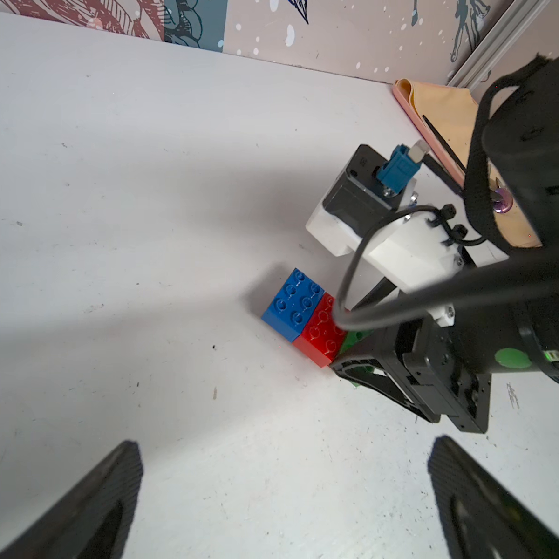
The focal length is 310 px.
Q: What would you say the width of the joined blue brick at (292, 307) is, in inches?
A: About 1.3 in, judging by the image.
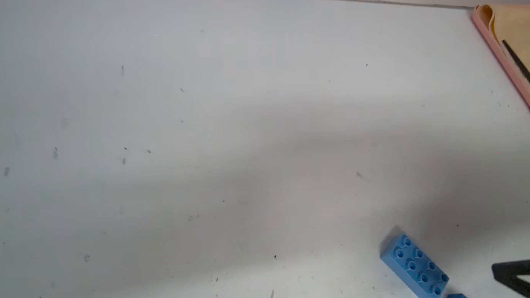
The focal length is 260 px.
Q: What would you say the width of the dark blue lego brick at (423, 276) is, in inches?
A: About 1.4 in, judging by the image.
